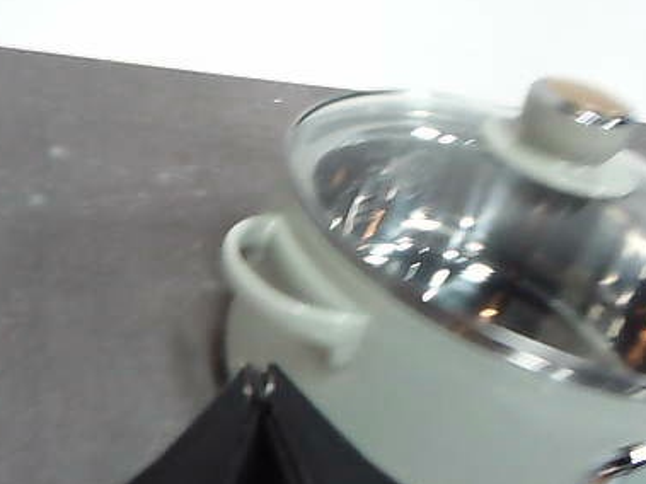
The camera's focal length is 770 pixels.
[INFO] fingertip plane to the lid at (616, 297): 27 cm
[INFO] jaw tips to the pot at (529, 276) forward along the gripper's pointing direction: 30 cm
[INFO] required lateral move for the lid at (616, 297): right
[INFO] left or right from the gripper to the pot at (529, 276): right
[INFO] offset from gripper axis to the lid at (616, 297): right: 20 cm and down: 11 cm
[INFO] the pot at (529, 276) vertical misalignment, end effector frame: down: 11 cm
